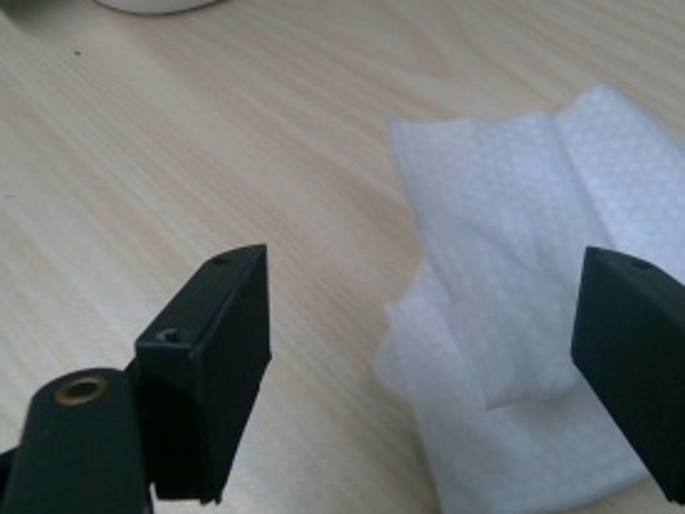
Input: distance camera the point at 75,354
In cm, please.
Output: 15.3 centimeters from the camera.
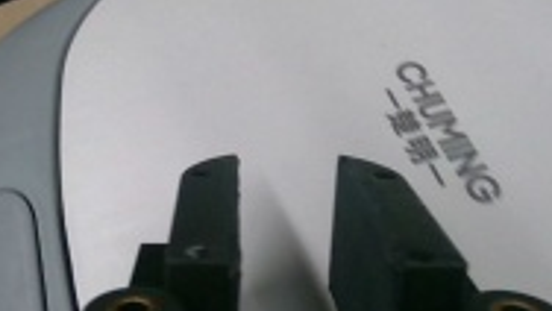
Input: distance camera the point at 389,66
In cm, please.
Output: 14.4 centimeters from the camera.
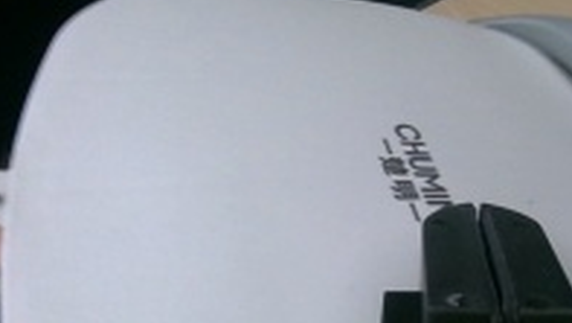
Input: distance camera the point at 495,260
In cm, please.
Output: 8.6 centimeters from the camera.
